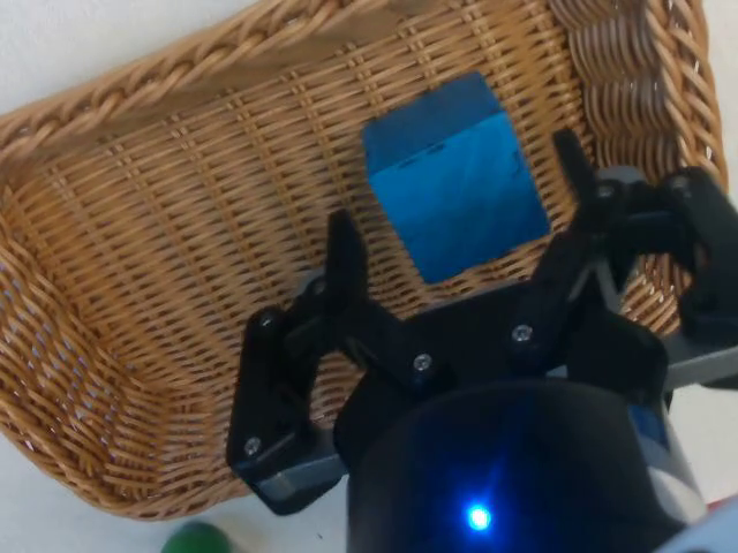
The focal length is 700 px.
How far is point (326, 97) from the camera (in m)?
0.278
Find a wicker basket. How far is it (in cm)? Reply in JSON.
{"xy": [163, 243], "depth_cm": 30.8}
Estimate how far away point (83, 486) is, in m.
0.315
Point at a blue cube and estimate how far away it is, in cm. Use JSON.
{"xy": [457, 176], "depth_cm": 23.8}
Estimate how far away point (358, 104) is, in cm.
27.9
